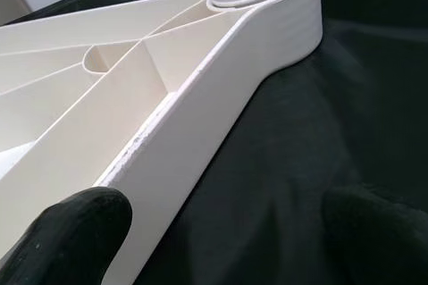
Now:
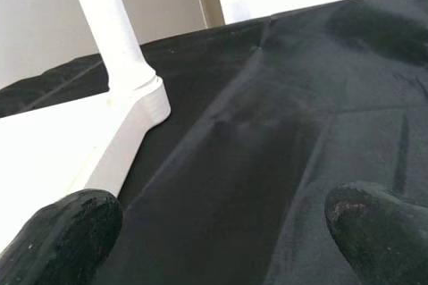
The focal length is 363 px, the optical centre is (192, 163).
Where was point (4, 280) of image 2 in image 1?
on the gripper
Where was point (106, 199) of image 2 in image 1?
on the gripper
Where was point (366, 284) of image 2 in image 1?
on the gripper
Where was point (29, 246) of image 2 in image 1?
on the gripper
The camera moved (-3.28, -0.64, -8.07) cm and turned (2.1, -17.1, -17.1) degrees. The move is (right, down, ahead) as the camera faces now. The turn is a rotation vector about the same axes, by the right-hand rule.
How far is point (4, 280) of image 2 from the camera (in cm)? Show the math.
Same point in image 1: it moves with the camera, so can't triangulate
Depth ~ 6.2 cm
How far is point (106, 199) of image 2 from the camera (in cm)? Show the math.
Same point in image 1: it moves with the camera, so can't triangulate
Depth ~ 9.7 cm
